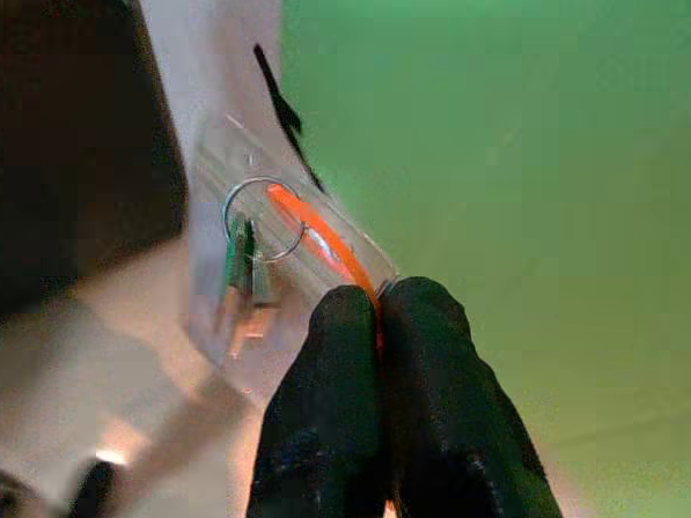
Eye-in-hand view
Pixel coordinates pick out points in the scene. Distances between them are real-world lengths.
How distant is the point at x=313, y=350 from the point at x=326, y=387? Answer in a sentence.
The segment joining the point at x=326, y=387 and the point at x=313, y=350 has a length of 10 millimetres.

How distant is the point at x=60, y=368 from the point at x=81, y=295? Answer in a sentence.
The segment joining the point at x=81, y=295 and the point at x=60, y=368 has a length of 134 millimetres.

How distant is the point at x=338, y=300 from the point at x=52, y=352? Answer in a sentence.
The segment joining the point at x=52, y=352 and the point at x=338, y=300 has a length of 907 millimetres.

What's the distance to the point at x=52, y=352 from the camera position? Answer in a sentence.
The picture puts the point at x=52, y=352 at a depth of 820 millimetres.

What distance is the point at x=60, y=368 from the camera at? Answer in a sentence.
The distance from the camera to the point at x=60, y=368 is 819 millimetres.

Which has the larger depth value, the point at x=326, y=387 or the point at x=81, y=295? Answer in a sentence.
Depth comparison of the point at x=326, y=387 and the point at x=81, y=295: the farther is the point at x=81, y=295.

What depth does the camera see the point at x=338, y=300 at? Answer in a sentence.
The distance from the camera to the point at x=338, y=300 comes out to 90 millimetres.

